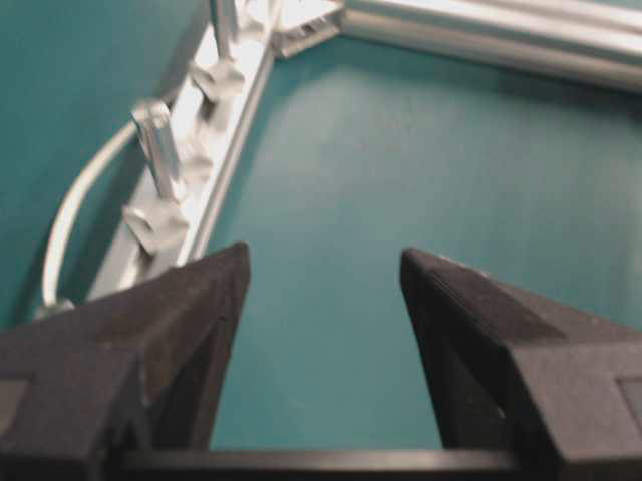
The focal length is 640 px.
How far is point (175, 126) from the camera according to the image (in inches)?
11.24

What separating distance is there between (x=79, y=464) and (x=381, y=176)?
25.3 cm

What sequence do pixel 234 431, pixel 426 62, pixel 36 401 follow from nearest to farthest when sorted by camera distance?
1. pixel 36 401
2. pixel 234 431
3. pixel 426 62

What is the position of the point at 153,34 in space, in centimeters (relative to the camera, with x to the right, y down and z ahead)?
(-8.9, -11.6, 36.4)

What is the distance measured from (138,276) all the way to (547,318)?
187 millimetres

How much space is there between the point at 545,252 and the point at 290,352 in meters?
0.131

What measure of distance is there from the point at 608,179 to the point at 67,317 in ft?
0.966

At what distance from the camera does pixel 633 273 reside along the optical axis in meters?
0.300

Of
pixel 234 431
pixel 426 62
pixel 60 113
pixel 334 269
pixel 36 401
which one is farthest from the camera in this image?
pixel 426 62

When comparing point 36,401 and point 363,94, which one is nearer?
point 36,401

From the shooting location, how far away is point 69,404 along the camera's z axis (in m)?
0.089

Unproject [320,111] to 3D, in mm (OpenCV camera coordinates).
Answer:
(6, -67, 340)

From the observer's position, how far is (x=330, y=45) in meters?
0.363

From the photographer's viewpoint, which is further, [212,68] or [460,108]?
[460,108]

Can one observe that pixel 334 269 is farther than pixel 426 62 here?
No

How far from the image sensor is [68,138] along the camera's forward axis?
0.325 m

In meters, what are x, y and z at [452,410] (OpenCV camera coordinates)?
(0.028, 0.034, 0.125)

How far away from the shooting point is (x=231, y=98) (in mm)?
300

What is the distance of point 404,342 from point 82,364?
204 mm

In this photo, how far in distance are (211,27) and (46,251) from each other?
141 millimetres

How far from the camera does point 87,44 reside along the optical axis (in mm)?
358

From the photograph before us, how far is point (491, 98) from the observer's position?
1.152 feet

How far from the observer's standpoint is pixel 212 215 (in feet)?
0.950
